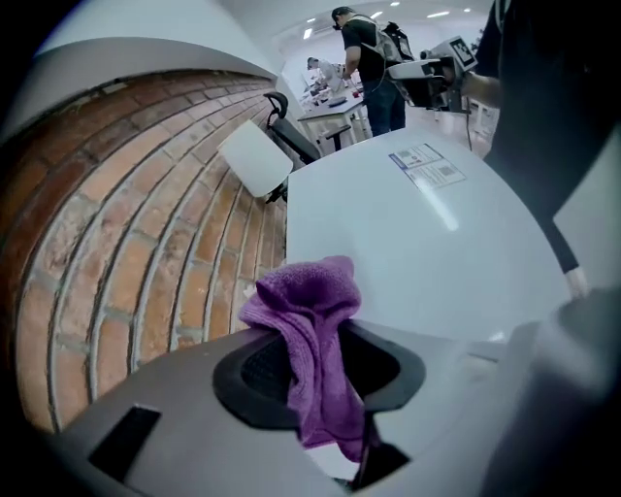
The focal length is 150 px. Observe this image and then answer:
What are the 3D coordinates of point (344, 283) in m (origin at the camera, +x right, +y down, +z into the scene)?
(0.020, 0.023, 0.091)

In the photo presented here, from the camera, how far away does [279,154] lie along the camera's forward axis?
368 mm

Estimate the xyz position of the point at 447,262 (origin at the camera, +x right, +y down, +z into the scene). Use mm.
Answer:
(114, 13, 98)

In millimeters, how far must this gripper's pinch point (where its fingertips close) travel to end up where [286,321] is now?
39

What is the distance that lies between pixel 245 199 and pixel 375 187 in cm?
40.0

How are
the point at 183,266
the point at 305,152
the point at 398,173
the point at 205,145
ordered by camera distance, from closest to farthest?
the point at 398,173 < the point at 183,266 < the point at 205,145 < the point at 305,152

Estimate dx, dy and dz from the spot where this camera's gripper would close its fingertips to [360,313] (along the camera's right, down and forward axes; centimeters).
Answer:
(3.2, 0.2, 0.4)

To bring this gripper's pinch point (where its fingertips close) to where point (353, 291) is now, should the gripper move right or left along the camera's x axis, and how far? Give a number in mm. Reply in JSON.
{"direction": "right", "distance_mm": 19}

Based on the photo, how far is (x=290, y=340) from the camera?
0.076m

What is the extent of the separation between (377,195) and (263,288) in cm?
15.5

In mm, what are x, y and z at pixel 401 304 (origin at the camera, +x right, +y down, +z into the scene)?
(71, 46, 103)

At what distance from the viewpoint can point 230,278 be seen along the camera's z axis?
0.299 metres

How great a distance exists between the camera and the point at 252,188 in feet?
1.246

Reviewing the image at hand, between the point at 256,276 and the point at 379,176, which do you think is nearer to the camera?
the point at 379,176

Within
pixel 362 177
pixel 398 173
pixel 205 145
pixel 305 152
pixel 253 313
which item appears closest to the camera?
pixel 253 313

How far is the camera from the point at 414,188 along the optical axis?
14.0 centimetres

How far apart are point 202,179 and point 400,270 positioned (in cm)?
43.0

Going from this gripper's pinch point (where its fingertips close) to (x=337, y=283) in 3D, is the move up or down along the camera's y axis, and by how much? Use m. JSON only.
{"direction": "up", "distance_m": 0.031}

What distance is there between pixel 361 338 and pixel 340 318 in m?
0.021

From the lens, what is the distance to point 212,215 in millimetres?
300

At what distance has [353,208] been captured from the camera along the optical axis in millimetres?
166

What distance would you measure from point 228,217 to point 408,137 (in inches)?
16.55

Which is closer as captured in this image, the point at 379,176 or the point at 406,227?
the point at 406,227

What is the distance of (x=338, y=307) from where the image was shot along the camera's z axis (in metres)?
0.091

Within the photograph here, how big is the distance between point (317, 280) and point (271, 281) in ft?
0.091

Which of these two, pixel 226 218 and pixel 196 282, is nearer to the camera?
pixel 196 282

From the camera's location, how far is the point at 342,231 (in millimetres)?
159
